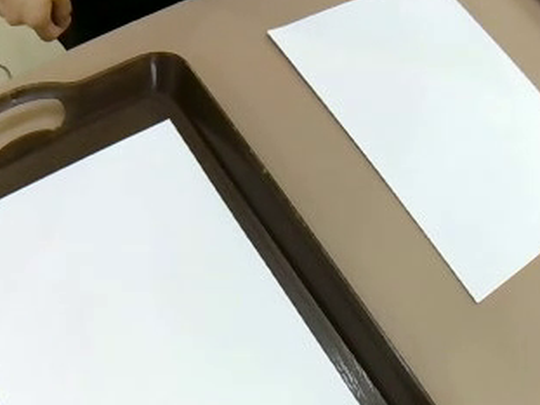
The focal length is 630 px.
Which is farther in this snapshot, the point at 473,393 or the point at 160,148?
the point at 160,148

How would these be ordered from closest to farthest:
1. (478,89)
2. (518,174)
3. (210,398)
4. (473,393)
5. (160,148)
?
(210,398)
(473,393)
(160,148)
(518,174)
(478,89)

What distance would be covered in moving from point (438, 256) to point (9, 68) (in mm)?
1285

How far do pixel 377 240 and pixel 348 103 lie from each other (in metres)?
0.127

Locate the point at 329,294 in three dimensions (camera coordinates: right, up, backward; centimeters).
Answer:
(4.2, -6.5, -43.8)

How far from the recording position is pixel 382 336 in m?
0.415

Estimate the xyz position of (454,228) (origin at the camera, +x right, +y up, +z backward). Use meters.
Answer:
(0.150, -0.020, -0.496)

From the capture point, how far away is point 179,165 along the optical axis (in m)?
0.475

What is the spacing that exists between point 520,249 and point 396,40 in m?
0.226

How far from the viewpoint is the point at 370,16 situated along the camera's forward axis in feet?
1.917

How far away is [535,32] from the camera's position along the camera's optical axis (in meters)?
0.623

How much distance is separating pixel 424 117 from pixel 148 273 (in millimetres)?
276

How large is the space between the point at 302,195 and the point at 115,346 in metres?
0.183

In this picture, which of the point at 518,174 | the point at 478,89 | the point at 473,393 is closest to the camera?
the point at 473,393

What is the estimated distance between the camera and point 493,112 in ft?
1.832

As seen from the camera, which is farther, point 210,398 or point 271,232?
point 271,232

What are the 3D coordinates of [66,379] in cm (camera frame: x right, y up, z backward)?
(-13.6, -11.6, -39.1)

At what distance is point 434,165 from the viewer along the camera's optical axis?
520mm

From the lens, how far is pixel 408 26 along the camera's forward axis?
1.927 ft

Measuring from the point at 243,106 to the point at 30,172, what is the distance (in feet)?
0.588

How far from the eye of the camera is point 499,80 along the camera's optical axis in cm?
57.7

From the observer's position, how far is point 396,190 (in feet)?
1.648

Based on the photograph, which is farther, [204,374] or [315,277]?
[315,277]
